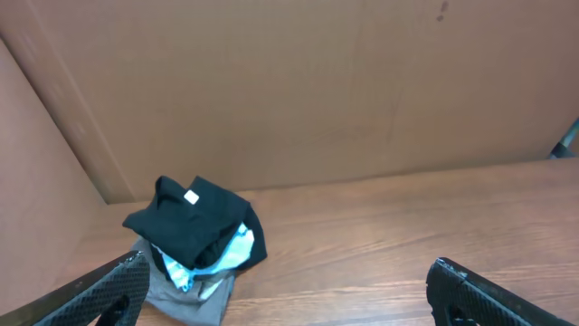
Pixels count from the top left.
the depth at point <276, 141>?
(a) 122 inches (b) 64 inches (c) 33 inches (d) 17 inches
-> (c) 33 inches
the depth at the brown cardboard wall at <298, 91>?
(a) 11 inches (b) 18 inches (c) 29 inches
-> (c) 29 inches
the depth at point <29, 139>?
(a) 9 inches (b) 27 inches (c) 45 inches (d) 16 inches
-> (b) 27 inches
